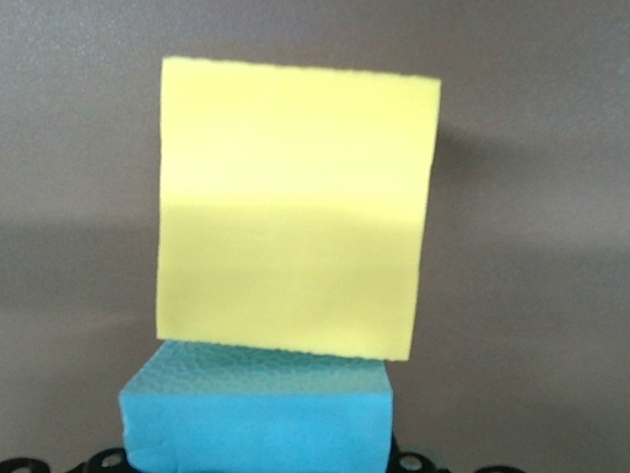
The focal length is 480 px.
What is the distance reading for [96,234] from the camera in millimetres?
162

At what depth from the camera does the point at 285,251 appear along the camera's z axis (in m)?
0.10

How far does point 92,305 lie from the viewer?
16.7 centimetres

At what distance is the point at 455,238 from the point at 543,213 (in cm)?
3.0

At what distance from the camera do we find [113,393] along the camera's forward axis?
0.17 m

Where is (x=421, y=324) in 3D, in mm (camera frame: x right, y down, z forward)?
(37, 31, 165)

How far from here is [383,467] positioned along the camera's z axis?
0.11 meters

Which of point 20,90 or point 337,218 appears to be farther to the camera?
point 20,90

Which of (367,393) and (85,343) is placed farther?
(85,343)

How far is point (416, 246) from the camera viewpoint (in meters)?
0.10

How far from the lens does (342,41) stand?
14.8 centimetres

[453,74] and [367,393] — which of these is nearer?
[367,393]

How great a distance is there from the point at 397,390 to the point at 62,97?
0.15 m

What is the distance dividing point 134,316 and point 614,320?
6.59 inches

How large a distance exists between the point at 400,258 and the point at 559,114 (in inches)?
3.43

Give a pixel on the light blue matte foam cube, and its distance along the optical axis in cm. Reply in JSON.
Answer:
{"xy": [258, 426], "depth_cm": 10.6}

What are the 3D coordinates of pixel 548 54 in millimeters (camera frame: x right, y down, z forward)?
(72, -56, 149)

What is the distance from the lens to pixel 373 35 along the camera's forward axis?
0.485 feet
